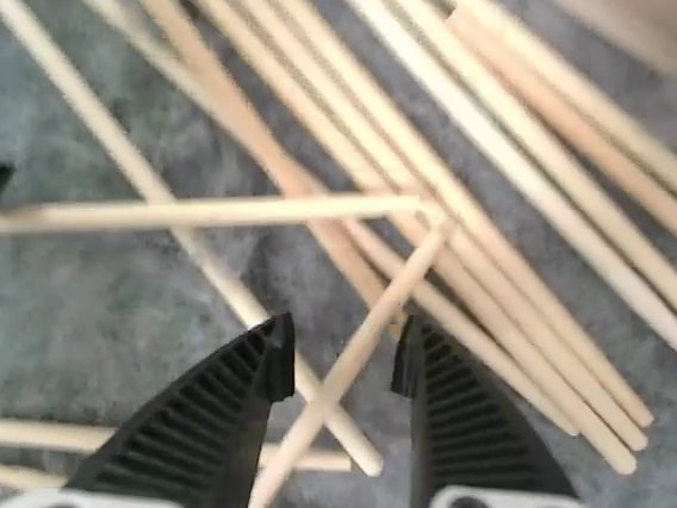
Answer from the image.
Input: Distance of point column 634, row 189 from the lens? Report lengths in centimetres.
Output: 13.0cm.
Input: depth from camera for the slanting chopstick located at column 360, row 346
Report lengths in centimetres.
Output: Around 13.8cm.
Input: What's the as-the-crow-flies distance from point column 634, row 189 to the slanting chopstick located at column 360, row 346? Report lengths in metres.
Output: 0.075m
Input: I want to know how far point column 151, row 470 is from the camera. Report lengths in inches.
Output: I'd estimate 3.3in.
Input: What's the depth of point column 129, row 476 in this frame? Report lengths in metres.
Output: Depth: 0.081m.
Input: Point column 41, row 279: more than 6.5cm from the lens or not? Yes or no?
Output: Yes.
